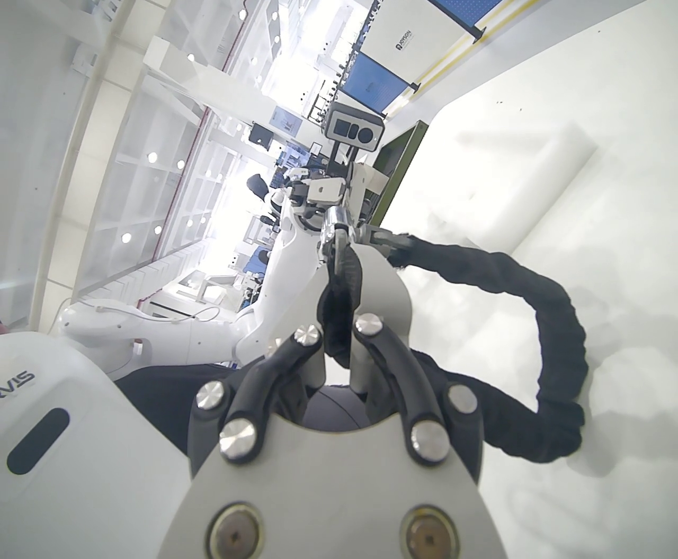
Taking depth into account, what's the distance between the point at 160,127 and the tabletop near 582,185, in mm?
6528 millimeters
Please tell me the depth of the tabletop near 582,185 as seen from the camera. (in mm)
258 millimeters
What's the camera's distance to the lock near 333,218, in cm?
13.7 centimeters
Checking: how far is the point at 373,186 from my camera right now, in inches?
36.2 inches
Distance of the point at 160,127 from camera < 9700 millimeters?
Yep
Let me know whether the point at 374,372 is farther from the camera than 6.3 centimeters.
Yep
